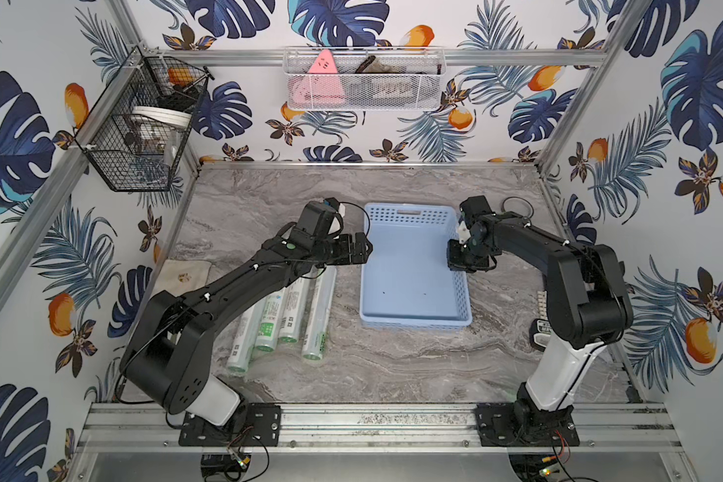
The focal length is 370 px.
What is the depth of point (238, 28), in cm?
91.3
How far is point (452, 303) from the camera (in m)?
0.936
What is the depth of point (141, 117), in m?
0.792
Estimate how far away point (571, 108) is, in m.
1.075
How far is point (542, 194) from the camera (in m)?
1.193
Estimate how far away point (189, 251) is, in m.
1.033
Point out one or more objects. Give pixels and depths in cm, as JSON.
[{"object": "aluminium front rail", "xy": [606, 429], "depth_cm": 76.9}, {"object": "white bowl in basket", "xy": [173, 116], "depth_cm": 81.4}, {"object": "pink triangular item", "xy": [325, 62], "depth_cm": 90.0}, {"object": "brown brush in basket", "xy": [370, 65], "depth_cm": 92.3}]
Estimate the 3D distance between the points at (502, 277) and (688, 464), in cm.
48.5
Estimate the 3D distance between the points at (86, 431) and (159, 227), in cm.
51.2
